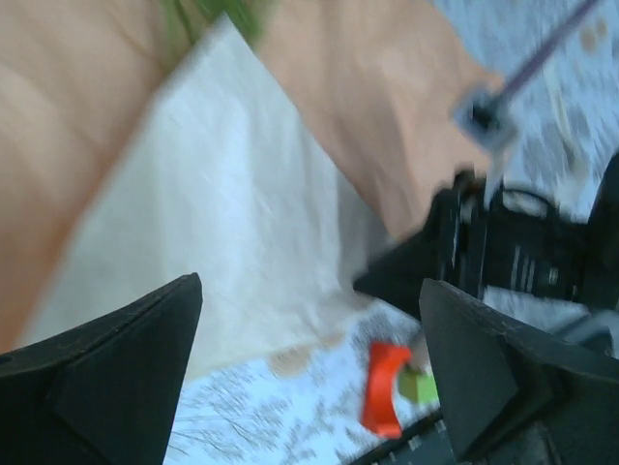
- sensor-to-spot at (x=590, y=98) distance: 22 inches.
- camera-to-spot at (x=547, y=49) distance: 20 inches.
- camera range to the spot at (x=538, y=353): 3 inches.
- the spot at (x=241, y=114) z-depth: 12 inches.
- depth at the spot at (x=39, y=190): 10 inches.
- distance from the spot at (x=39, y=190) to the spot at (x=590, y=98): 25 inches.
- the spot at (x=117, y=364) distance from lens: 3 inches.
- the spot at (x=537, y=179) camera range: 19 inches.
